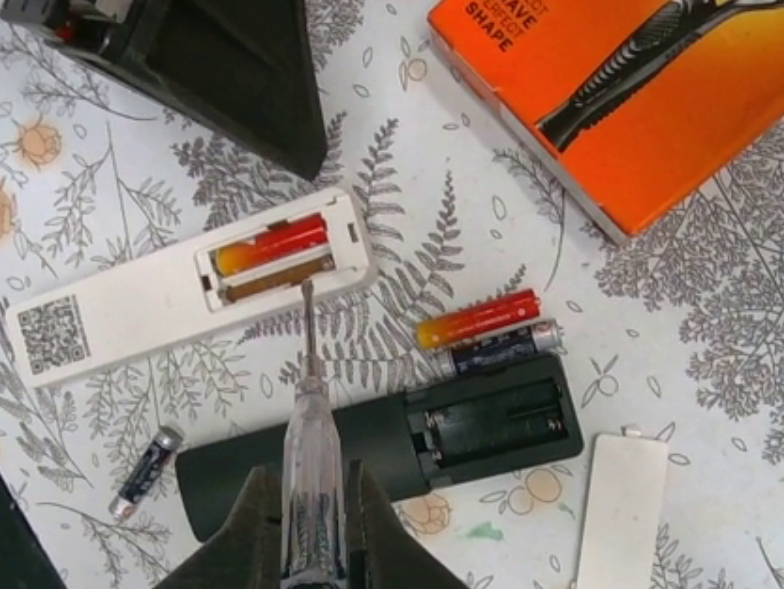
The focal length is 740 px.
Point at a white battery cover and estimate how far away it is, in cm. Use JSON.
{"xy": [621, 520], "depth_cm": 25.3}
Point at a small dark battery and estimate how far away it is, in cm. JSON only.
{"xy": [145, 469], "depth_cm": 29.7}
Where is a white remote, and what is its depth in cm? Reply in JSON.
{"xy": [130, 309], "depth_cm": 27.9}
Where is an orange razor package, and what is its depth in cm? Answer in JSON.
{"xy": [685, 46], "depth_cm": 22.2}
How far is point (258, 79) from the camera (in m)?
0.207
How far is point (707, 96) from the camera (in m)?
0.220
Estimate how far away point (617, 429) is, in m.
0.255
